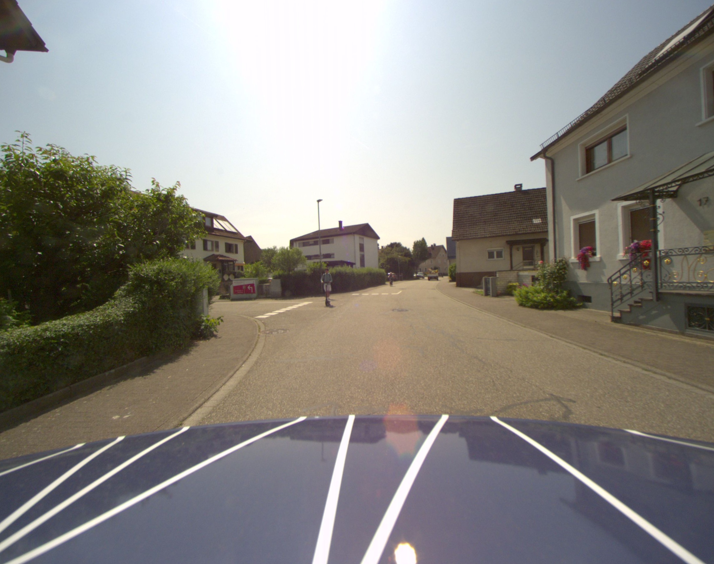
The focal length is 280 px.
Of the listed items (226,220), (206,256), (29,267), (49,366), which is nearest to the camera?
(49,366)

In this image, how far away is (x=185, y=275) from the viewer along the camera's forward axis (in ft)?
19.6

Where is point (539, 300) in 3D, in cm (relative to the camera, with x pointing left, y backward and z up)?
(-653, -1005, -66)

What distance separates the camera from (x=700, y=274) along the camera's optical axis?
6161 millimetres

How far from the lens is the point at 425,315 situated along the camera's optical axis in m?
10.8

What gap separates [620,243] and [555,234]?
266 centimetres

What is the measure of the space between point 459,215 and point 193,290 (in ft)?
86.6

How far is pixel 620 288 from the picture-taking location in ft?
26.3

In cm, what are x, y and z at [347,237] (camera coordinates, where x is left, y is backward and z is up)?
(185, -5157, 845)

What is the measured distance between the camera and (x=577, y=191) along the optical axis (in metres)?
9.45

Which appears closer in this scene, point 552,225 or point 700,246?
point 700,246

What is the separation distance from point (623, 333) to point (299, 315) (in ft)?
33.6

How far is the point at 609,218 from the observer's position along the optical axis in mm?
8299

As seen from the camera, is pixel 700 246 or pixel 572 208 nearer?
pixel 700 246

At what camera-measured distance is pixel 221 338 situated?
24.4 feet

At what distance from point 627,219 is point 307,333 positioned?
9578mm

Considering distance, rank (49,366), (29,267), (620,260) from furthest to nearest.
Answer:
(620,260) > (29,267) > (49,366)

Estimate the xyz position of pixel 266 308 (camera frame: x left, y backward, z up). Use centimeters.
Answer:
(492, -1473, -142)

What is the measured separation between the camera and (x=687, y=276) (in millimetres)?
6401

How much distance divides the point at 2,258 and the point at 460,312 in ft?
42.5

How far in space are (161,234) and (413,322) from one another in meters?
8.08

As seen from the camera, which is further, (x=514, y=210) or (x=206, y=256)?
(x=206, y=256)

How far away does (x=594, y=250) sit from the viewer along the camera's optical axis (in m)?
9.18
